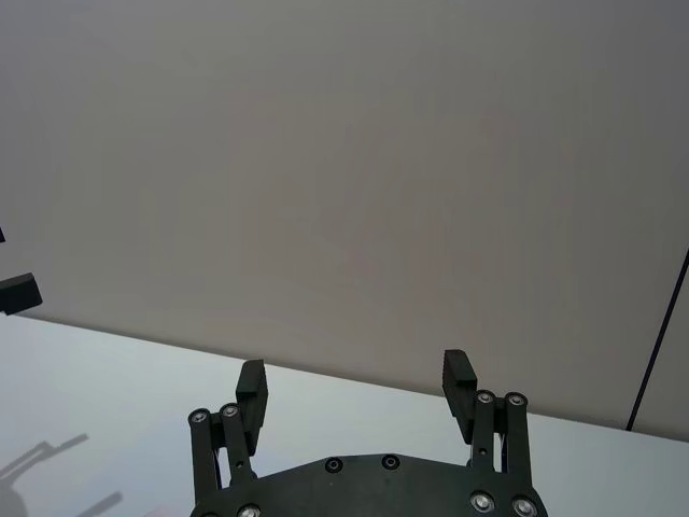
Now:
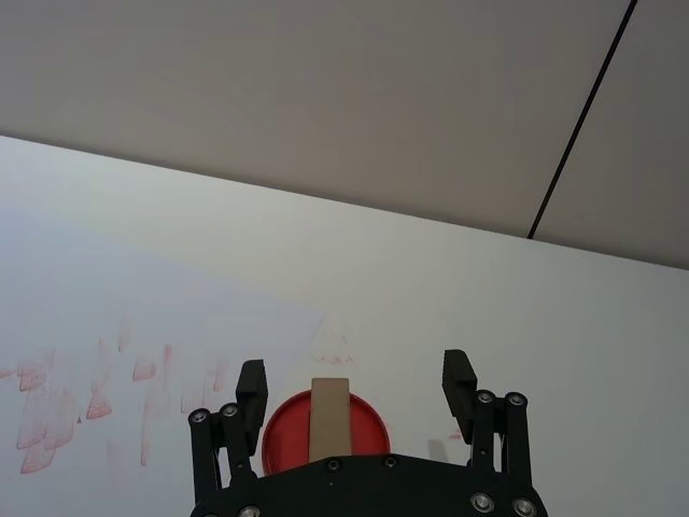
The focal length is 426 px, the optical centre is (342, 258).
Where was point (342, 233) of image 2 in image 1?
[453, 432]
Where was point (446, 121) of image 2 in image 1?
[538, 333]
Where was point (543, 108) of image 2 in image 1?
[625, 323]
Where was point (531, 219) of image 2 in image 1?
[627, 412]
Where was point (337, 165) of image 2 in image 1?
[440, 365]
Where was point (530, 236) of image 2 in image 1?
[628, 428]
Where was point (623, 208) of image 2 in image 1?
out of view
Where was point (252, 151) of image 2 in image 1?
[363, 354]
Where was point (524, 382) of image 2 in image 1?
out of view
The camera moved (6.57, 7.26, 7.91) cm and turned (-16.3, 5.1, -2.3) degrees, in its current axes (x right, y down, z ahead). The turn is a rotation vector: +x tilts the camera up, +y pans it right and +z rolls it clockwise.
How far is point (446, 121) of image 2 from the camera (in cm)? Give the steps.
Match in image 1: (538, 333)
Lens distortion: small
With the camera's turn undone = (538, 333) rotated by (16.3, -5.1, 2.3) degrees = (491, 217)
Disparity in y = 217 - 121 = 96 px
Pixels from centre = 217 - 258 = -41 px
Depth = (focal length * move down - pixels from centre * move ahead) / disparity = (426 * 7.26 - (-41) * 7.91) / 96 = (3092.76 - (-324.31)) / 96 = 3417.07 / 96 = 35.6 cm
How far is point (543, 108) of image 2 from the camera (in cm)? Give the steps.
Match in image 1: (625, 323)
Lens distortion: small
With the camera's turn undone = (625, 323) rotated by (16.3, -5.1, 2.3) degrees = (571, 211)
Disparity in y = 211 - 108 = 103 px
Pixels from centre = 211 - 258 = -47 px
Depth = (focal length * move down - pixels from centre * move ahead) / disparity = (426 * 7.26 - (-47) * 7.91) / 103 = (3092.76 - (-371.77)) / 103 = 3464.53 / 103 = 33.6 cm
